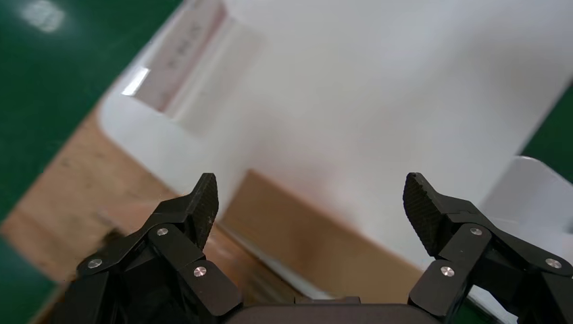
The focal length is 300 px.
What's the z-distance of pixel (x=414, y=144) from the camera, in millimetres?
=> The depth is 487 millimetres.
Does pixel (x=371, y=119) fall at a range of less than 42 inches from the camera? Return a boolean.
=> True
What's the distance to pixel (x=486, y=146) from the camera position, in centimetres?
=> Looks like 49.5 centimetres.
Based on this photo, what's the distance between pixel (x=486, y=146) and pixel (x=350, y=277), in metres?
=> 0.418 metres or so.
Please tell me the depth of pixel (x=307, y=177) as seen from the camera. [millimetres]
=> 475 millimetres or so.
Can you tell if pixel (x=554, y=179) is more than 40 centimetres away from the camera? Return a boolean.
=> True
